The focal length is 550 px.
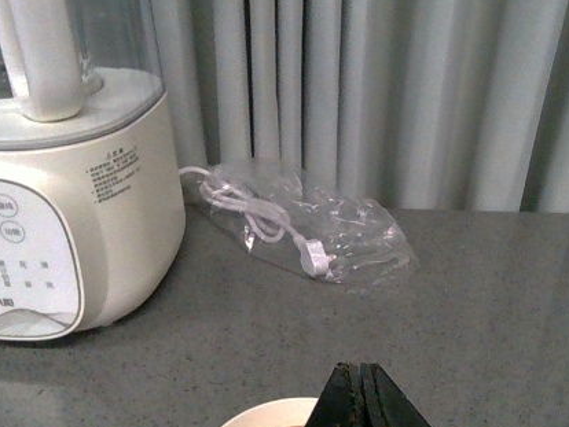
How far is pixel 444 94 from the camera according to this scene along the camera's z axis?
0.581 m

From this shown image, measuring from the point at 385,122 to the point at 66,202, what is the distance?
0.387 meters

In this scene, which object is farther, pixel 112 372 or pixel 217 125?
pixel 217 125

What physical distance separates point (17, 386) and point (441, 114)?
47.6cm

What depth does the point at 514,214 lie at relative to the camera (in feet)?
2.071

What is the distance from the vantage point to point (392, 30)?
0.576m

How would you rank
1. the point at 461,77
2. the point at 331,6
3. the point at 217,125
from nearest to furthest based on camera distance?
the point at 331,6
the point at 461,77
the point at 217,125

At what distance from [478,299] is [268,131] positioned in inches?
11.32

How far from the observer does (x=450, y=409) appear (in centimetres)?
36.6

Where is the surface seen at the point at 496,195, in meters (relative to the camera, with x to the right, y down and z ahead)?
(0.252, -0.021, 0.644)

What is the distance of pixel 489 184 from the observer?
2.105 ft

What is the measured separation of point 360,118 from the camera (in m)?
0.598

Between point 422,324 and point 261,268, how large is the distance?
16.3cm

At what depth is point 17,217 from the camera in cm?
35.2

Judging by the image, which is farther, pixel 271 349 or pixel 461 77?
pixel 461 77

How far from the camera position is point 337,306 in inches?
18.60

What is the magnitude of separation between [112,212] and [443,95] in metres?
0.369

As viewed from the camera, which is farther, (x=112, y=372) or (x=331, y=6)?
(x=331, y=6)

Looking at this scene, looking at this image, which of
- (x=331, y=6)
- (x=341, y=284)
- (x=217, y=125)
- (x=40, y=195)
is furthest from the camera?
(x=217, y=125)

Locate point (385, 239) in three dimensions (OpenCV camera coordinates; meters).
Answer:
(0.094, 0.025, 0.509)

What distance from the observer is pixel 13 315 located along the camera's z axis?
39.0 cm

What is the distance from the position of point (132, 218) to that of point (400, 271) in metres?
0.248

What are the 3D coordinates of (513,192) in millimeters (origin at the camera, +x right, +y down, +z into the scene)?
(270, -24, 641)
